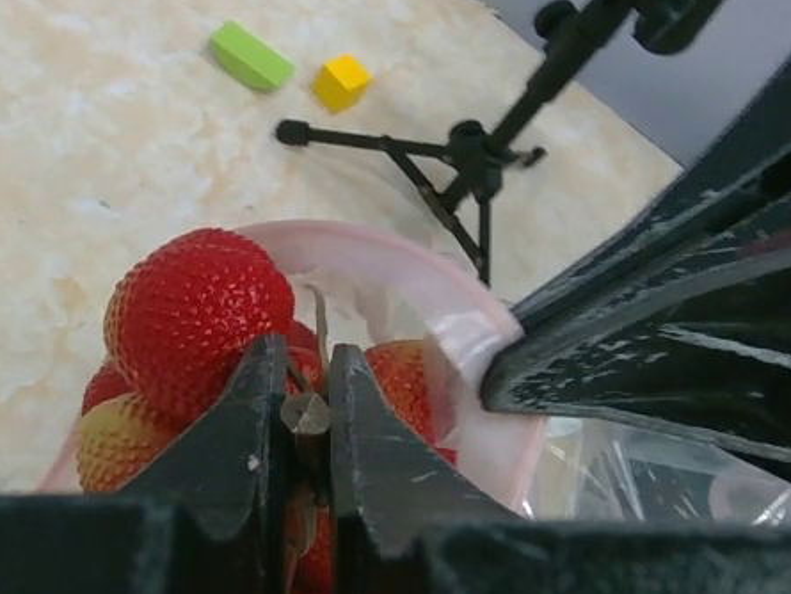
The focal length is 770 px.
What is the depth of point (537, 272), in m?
0.504
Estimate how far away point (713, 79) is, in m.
0.627
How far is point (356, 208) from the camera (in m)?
0.479
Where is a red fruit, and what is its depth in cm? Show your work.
Position in the image: (203, 297)
Edges: (129, 378), (262, 249)
Apparent span = sqrt((262 - 129)**2 + (378 - 249)**2) = 185 px
Actual span ~ 3.7 cm
Distance from the camera = focal length * actual span / apparent span = 770 * 3.7 / 185 = 15.4 cm
